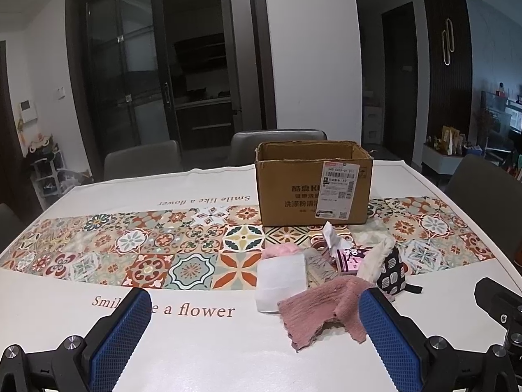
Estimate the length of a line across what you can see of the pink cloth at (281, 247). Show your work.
Physical span: about 5.9 cm
Endpoints: (262, 251), (297, 245)
Apparent span = sqrt((297 - 262)^2 + (251 - 245)^2) = 36 px
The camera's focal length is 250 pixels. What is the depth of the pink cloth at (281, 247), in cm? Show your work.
Distance = focal length * physical span / apparent span = 250 * 5.9 / 36 = 41.0 cm
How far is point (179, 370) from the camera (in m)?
0.283
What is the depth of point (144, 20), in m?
1.291
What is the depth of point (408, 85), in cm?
239.3
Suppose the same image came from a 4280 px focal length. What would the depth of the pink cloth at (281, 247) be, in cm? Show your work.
Distance = focal length * physical span / apparent span = 4280 * 5.9 / 36 = 701.4 cm
